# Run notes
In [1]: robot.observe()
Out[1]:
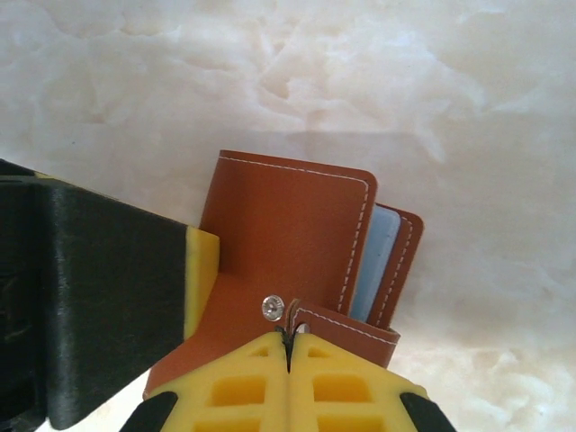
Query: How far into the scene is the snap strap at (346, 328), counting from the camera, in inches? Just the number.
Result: 4.5
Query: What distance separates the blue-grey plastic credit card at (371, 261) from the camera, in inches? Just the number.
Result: 5.0
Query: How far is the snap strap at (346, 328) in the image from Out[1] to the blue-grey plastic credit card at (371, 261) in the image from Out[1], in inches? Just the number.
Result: 1.0
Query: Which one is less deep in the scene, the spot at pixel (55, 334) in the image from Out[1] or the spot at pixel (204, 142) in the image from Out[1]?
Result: spot at pixel (55, 334) in the image from Out[1]
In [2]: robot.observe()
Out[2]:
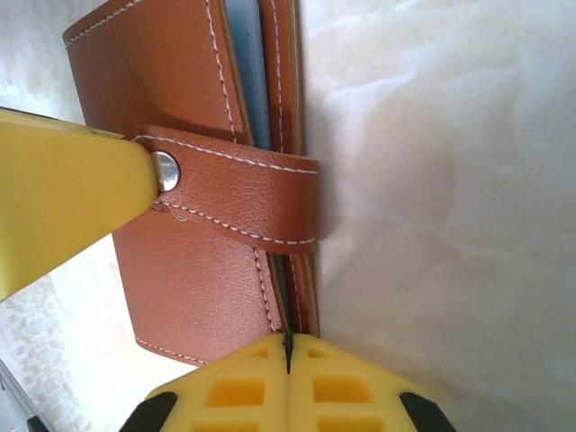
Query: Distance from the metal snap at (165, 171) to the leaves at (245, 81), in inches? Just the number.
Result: 1.1
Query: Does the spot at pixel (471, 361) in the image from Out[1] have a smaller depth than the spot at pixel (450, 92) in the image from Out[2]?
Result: No.
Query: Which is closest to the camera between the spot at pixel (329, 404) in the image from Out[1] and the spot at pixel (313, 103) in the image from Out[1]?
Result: spot at pixel (329, 404) in the image from Out[1]
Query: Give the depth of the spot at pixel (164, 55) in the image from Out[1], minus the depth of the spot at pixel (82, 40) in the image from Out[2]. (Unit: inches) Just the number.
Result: 2.3
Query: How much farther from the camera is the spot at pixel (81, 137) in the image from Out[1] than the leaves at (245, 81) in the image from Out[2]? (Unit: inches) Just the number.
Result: 3.3
